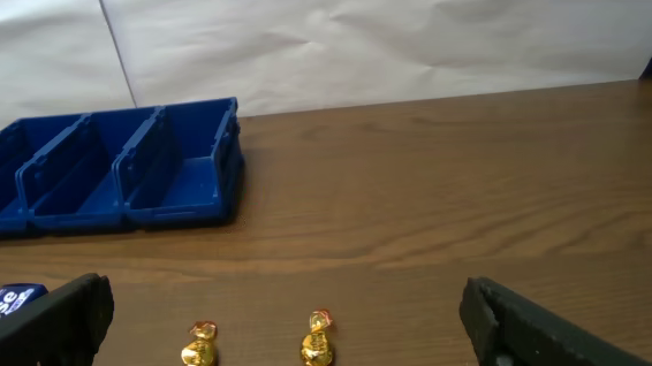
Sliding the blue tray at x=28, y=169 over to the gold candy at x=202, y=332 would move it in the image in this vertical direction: down.
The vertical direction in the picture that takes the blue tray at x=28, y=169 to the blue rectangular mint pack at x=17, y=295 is down.
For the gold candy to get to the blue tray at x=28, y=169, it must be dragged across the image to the left.
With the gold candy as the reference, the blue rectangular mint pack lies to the left in the picture.
